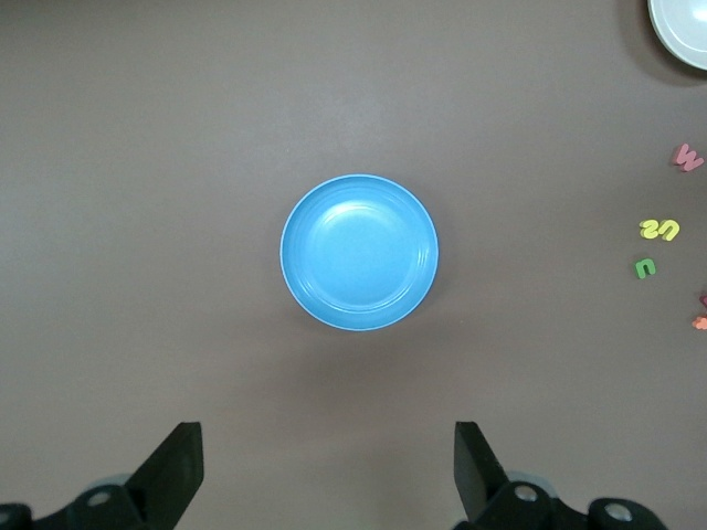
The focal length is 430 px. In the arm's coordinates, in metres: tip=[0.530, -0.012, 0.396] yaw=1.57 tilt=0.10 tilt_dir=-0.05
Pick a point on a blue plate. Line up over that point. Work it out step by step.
Blue plate: pixel (359, 253)
Where the gripper would land: (350, 259)
Gap right in the picture ≈ 0.012 m
Gap up in the picture ≈ 0.008 m
Picture right, in the arm's axes = (cos(yaw), sin(yaw)) = (cos(1.57), sin(1.57)) = (0.001, 1.000)
Picture up, in the arm's axes = (-sin(yaw), cos(yaw)) = (-1.000, 0.001)
Move = gap right × picture right + gap up × picture up = 0.012 × (0.001, 1.000) + 0.008 × (-1.000, 0.001) = (-0.008, 0.012) m
Target = tip + move = (0.530, -0.012) + (-0.008, 0.012) = (0.522, 0.000) m
Length of the move = √((-0.008)² + 0.012²) = 0.014 m
Lined up before moving (within 0.02 m)? 0.014 < 0.02, so yes
